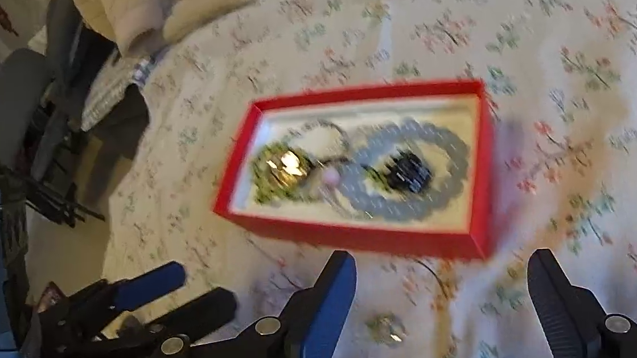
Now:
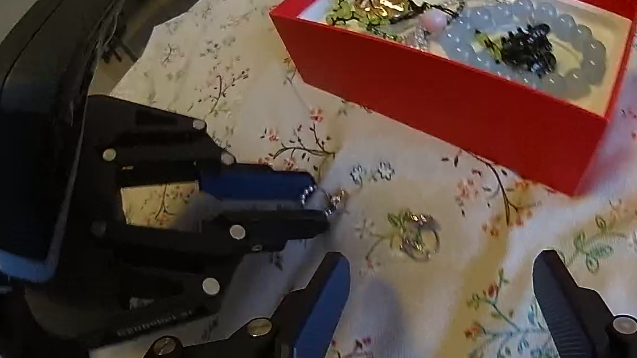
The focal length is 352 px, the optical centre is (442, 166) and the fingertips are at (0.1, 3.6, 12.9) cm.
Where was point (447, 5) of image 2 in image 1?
[335, 151]
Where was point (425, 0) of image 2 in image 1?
[318, 155]
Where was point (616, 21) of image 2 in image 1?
[467, 104]
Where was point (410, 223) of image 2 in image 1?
[382, 323]
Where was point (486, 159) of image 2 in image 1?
[412, 255]
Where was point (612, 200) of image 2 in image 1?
[515, 250]
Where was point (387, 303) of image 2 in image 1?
out of view
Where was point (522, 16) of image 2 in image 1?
[393, 141]
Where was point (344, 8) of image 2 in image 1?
[262, 181]
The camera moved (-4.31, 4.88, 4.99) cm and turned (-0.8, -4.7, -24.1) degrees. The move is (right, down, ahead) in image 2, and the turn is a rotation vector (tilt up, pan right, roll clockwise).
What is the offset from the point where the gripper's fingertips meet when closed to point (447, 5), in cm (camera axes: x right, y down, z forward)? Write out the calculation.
Match in image 1: (335, 151)
Lens distortion: too large to triangulate
Estimated depth ≈ 17.6 cm
Right of the camera ≈ 0.2 cm
Down from the camera ≈ -8.7 cm
Offset = (right, down, depth) - fingertips = (0.2, -8.7, 17.6) - (0.1, 3.6, 12.9) = (0.1, -12.3, 4.7) cm
Between the fingers? no
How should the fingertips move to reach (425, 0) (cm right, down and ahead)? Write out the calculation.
Match in image 1: (318, 155)
Lens distortion: too large to triangulate
Estimated depth ≈ 18.2 cm
Right of the camera ≈ -1.0 cm
Down from the camera ≈ -9.3 cm
Offset = (right, down, depth) - fingertips = (-1.0, -9.3, 18.2) - (0.1, 3.6, 12.9) = (-1.1, -12.9, 5.3) cm
Between the fingers? no
